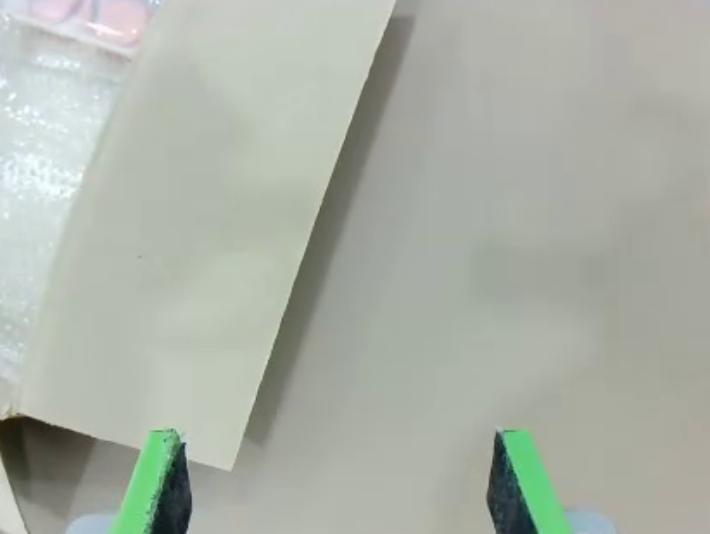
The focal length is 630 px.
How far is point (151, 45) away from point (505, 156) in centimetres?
22.6

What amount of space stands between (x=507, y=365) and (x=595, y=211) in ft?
0.372

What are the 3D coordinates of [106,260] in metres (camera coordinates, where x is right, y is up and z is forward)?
(-0.131, 0.004, 0.312)

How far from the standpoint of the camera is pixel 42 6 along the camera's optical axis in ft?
1.383

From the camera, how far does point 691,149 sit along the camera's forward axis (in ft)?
1.235

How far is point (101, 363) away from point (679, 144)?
384mm

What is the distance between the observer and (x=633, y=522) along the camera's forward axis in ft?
1.121

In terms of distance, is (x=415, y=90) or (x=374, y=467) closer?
(x=374, y=467)

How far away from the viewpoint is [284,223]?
0.350 meters

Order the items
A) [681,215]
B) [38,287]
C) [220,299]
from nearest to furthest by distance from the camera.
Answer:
[220,299]
[681,215]
[38,287]

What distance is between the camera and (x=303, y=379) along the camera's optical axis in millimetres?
379

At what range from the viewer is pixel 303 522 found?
1.196 feet

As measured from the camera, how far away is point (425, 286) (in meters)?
0.380

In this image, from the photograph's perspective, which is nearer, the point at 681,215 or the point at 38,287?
the point at 681,215

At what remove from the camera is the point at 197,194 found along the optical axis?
1.088 ft

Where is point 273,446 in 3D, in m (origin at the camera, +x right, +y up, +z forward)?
(-0.051, -0.111, 0.374)

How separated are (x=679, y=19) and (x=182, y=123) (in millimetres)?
353

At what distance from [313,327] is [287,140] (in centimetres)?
11.5

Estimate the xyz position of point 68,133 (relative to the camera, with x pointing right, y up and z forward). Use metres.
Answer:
(-0.209, 0.098, 0.418)

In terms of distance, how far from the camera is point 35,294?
1.316 feet

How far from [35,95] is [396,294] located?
1.028ft

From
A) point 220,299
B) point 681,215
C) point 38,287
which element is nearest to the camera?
point 220,299
